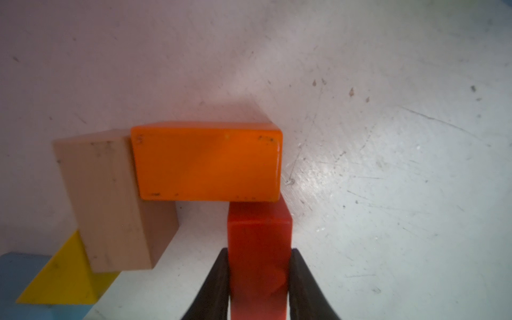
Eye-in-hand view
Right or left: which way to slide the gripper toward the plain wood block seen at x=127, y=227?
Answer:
left
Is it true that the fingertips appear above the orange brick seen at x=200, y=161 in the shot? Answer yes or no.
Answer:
no
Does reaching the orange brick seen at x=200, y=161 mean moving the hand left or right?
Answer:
left
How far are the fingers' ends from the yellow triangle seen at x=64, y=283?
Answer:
9.4 cm
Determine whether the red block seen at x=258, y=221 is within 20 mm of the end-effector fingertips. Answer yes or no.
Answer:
no
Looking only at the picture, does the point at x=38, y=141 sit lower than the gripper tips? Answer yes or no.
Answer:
no
